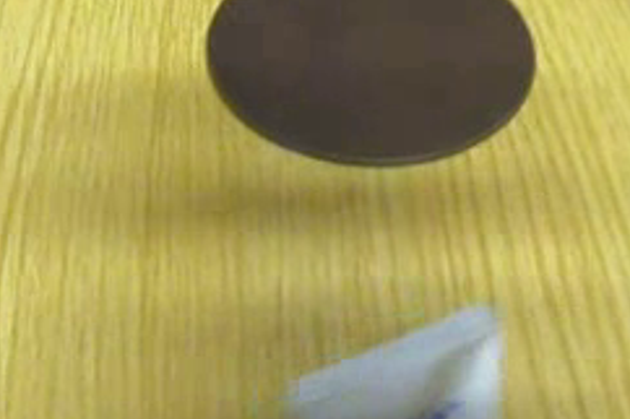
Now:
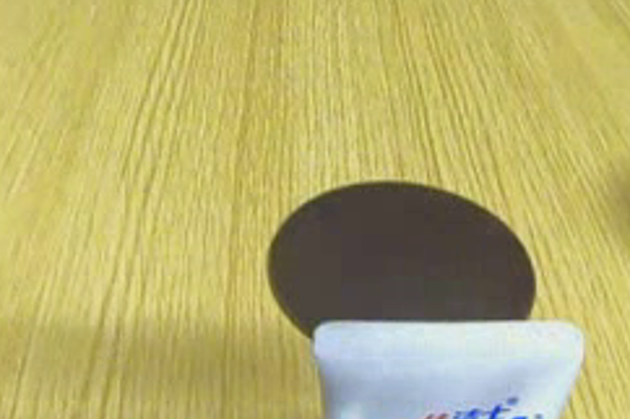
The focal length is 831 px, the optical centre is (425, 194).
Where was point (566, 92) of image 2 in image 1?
out of view
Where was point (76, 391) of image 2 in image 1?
out of view
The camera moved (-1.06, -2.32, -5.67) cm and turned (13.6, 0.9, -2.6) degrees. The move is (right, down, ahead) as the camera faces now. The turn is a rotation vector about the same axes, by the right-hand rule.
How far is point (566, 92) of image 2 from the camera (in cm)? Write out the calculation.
Match in image 1: out of view, so can't triangulate
Estimated depth ≈ 44.0 cm
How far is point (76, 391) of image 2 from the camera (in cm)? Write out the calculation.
Match in image 1: out of view, so can't triangulate
Estimated depth ≈ 24.1 cm
